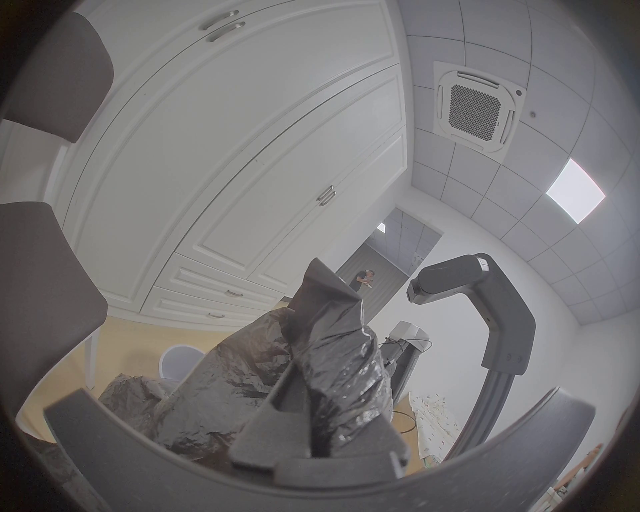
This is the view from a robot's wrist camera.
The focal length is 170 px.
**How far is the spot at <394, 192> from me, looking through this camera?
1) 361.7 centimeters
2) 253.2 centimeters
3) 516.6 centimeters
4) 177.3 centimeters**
2) 253.2 centimeters

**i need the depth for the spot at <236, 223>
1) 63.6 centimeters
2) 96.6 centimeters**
1) 63.6 centimeters

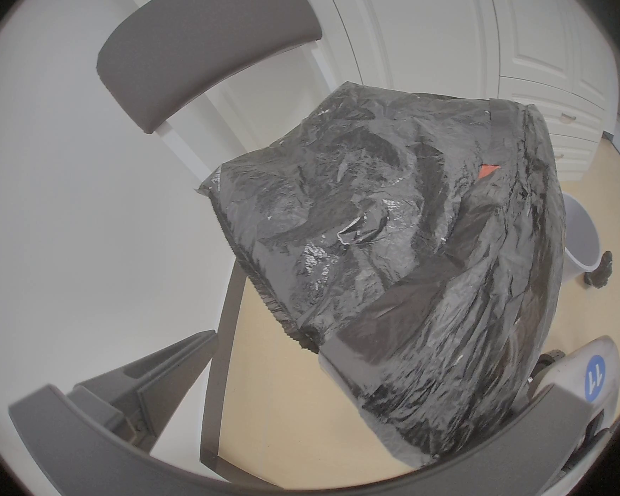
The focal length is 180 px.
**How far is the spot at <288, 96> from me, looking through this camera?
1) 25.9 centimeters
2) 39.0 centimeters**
2) 39.0 centimeters

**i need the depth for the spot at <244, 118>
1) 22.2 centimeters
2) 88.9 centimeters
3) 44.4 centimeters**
3) 44.4 centimeters

